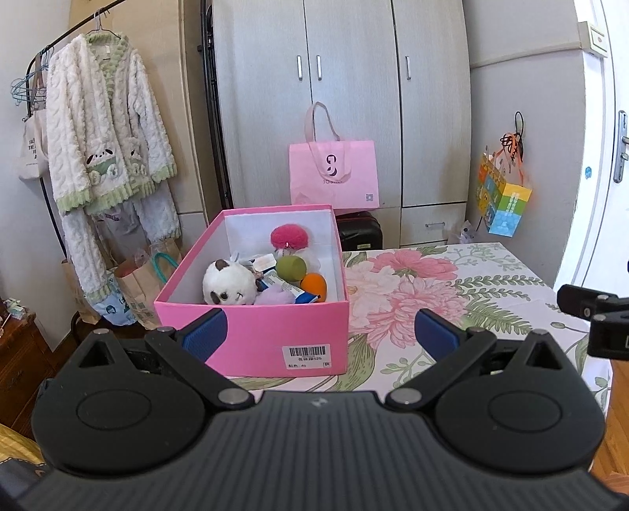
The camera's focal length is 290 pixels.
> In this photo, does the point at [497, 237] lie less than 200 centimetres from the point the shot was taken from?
yes
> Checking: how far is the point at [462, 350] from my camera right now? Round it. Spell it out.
eight centimetres
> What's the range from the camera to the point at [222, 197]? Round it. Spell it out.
one hundred twenty-six centimetres
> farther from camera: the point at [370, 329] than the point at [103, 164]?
no
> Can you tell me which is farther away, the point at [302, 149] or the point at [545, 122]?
the point at [302, 149]
